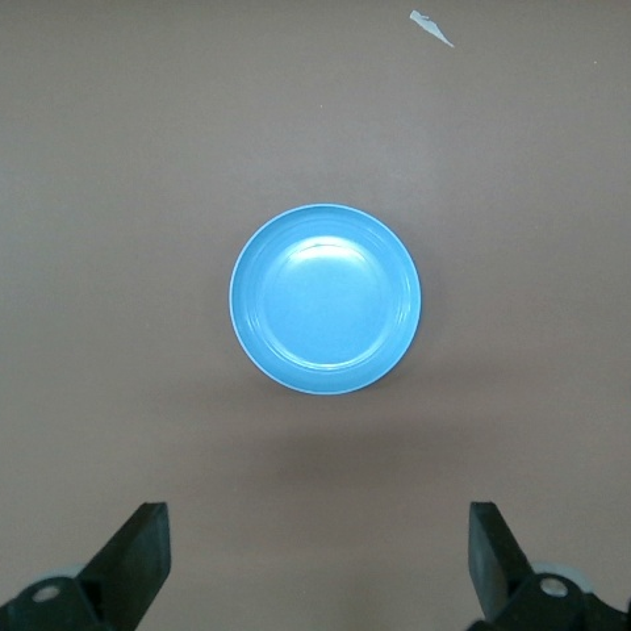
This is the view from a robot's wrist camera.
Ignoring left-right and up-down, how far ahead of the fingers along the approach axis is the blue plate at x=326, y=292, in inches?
15.2 inches
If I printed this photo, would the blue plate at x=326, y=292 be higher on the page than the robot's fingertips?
yes
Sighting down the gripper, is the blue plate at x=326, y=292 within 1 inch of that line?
no
